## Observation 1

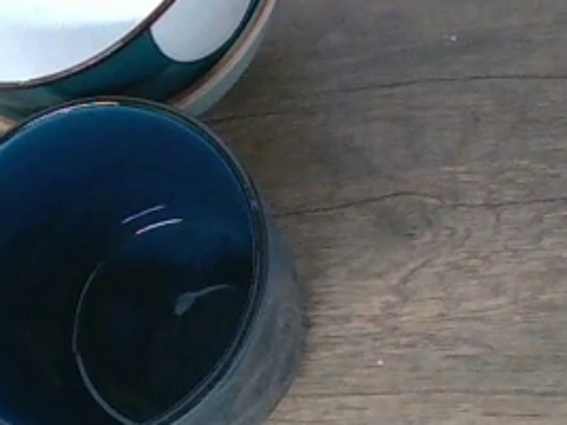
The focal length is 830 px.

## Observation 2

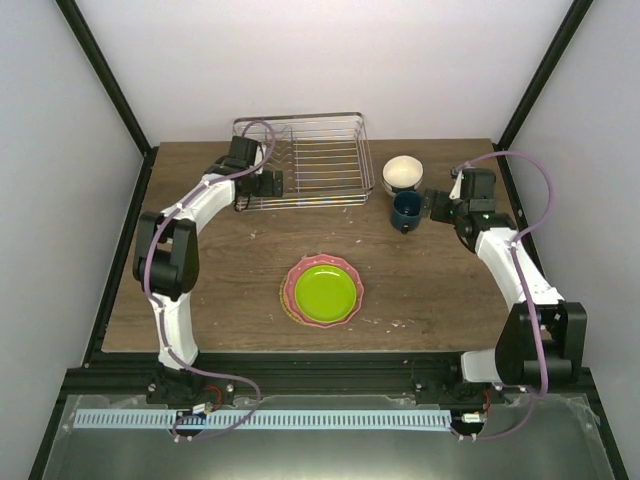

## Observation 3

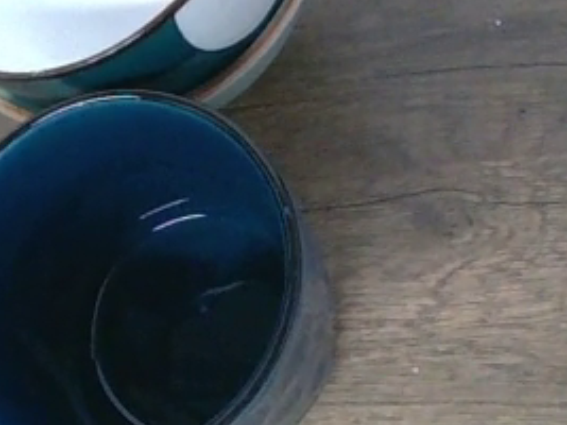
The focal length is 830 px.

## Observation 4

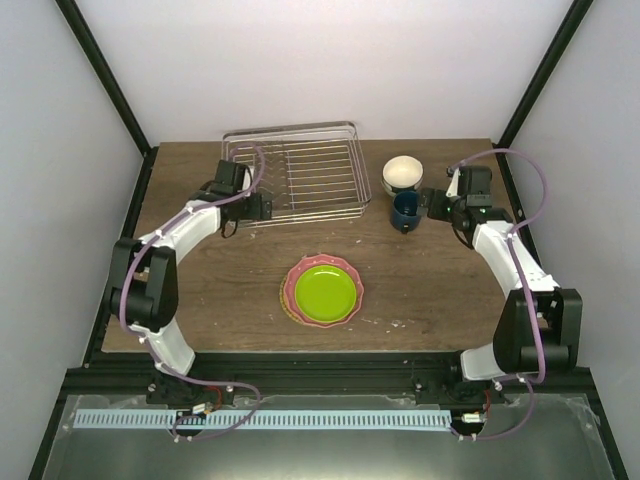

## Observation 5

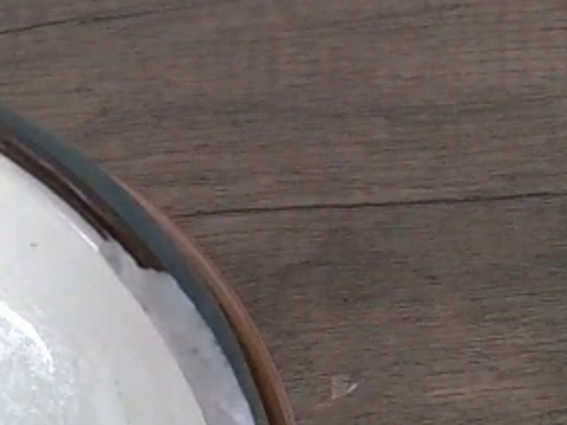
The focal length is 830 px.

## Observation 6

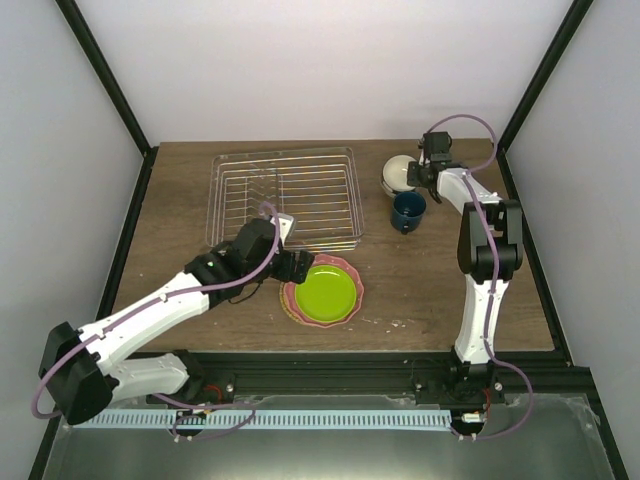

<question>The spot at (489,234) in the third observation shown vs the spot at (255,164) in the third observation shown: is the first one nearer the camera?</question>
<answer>No</answer>
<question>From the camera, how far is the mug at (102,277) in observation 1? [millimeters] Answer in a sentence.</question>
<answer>Its depth is about 277 mm.</answer>
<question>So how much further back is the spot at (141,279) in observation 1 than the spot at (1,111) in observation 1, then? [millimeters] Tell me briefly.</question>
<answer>About 42 mm further away.</answer>
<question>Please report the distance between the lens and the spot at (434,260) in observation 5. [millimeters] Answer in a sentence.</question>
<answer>It's roughly 179 mm from the lens.</answer>
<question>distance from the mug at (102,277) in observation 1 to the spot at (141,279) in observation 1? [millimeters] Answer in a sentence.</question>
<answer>The distance is about 13 mm.</answer>
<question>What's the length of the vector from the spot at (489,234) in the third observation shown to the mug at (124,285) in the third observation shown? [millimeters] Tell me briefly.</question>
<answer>About 115 mm.</answer>
